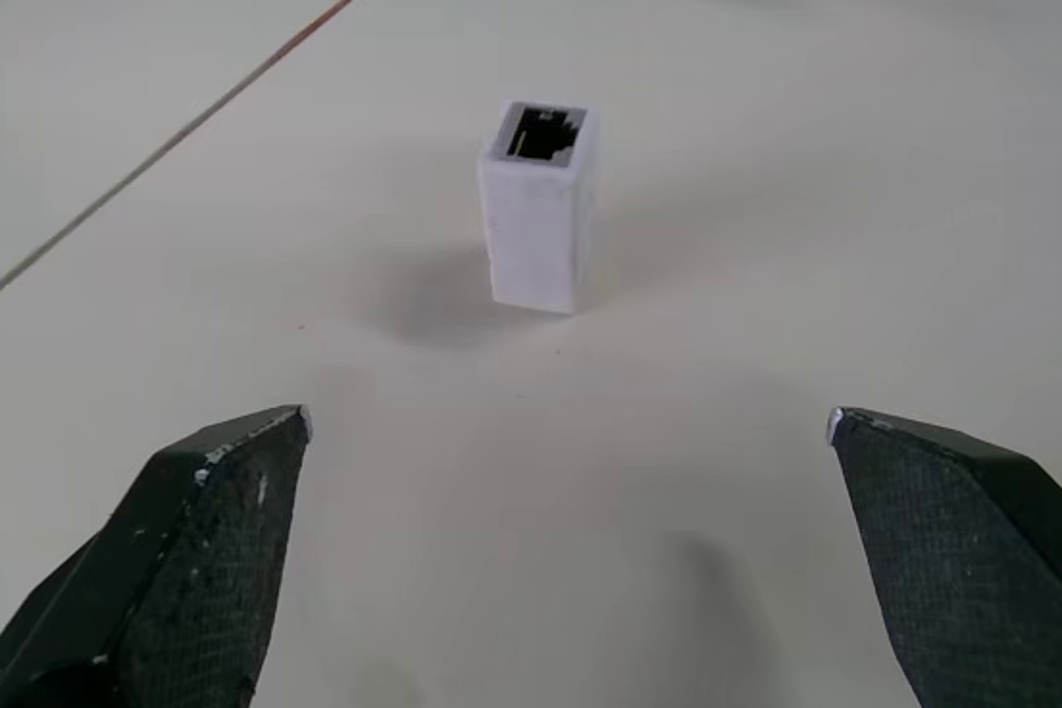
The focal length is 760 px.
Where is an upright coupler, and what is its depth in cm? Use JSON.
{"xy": [537, 204], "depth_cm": 12.5}
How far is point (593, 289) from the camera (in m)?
0.15
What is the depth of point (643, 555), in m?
0.12
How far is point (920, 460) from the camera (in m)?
0.08
